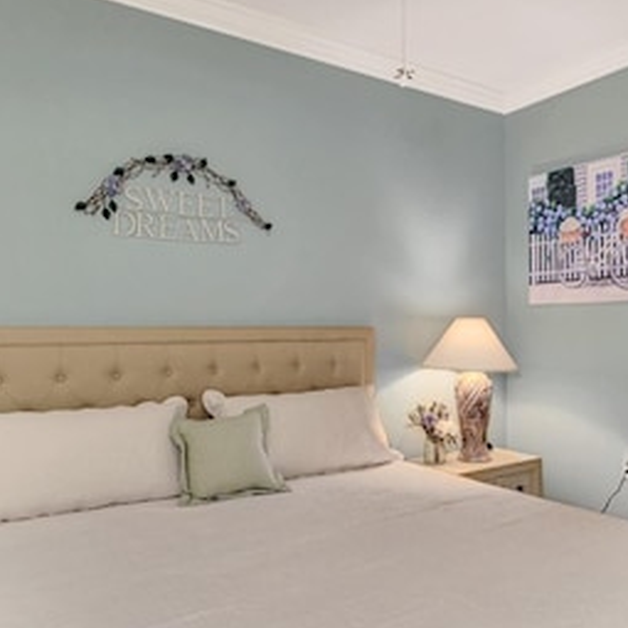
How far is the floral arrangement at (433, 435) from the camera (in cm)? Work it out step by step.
Opposite edges: (420, 403), (443, 462)
Real size ~ 33.0 cm
Size in the image = sqrt((443 - 420)**2 + (462 - 403)**2) = 63 px
Focal length ~ 660 px
Distance from the camera = focal length * real size / size in the image = 660 * 33.0 / 63 = 345.7 cm
